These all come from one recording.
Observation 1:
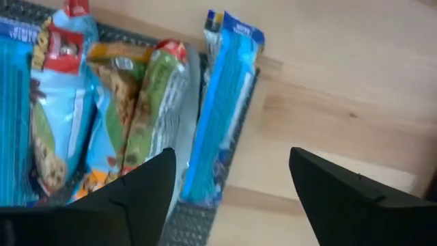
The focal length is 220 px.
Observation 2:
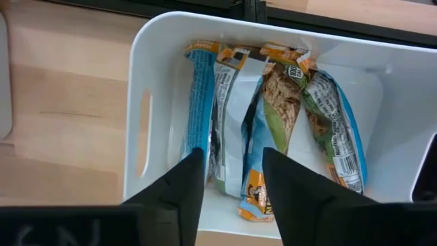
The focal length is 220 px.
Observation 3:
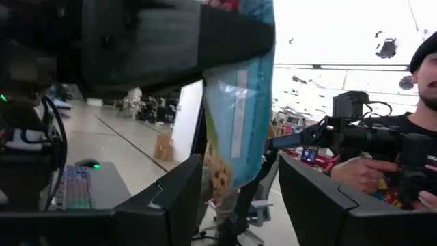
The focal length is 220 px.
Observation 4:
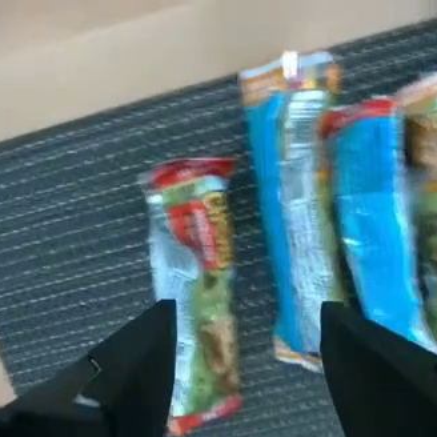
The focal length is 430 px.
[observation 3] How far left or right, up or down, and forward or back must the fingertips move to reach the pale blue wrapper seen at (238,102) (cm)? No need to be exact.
0 centimetres to the left, 3 centimetres up, 1 centimetre forward
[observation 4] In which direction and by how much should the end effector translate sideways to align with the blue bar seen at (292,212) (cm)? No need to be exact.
2 centimetres to the right
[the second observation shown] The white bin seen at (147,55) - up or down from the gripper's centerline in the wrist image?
Up
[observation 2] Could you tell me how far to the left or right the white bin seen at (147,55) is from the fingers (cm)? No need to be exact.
5 centimetres to the left
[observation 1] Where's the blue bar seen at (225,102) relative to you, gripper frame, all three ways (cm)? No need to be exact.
1 centimetre to the left, 2 centimetres up, 4 centimetres forward
